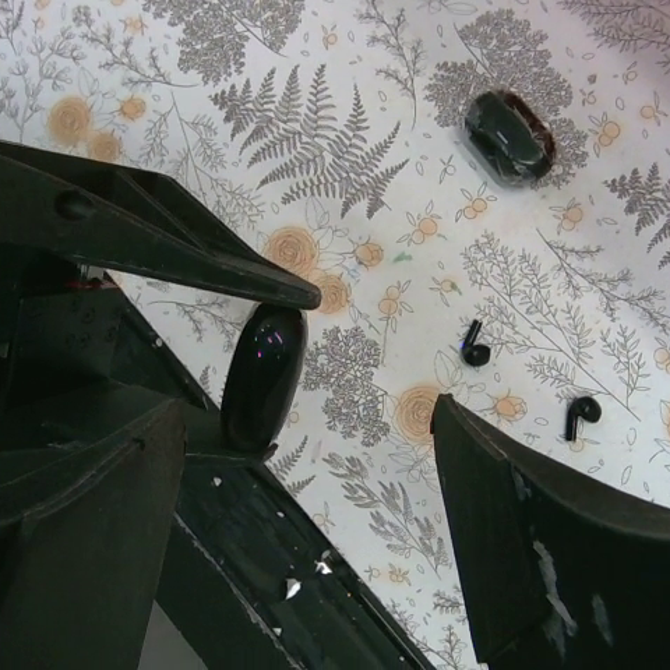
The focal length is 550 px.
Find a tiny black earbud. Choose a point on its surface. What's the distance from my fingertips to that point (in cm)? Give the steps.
Where the fingertips would meet: at (309, 411), depth ≈ 14.9 cm
Tiny black earbud: at (585, 408), depth ≈ 34.2 cm
Ahead = object depth - fingertip depth = 34.2 - 14.9 = 19.3 cm
Right of the fingertips ≈ 17.1 cm
Down from the fingertips ≈ 2.3 cm
Distance = √(ahead² + right² + down²) = √(19.3² + 17.1² + 2.3²) = 25.9 cm
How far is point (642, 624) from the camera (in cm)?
5.8
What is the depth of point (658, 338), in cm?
34.5
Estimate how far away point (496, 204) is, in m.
0.368
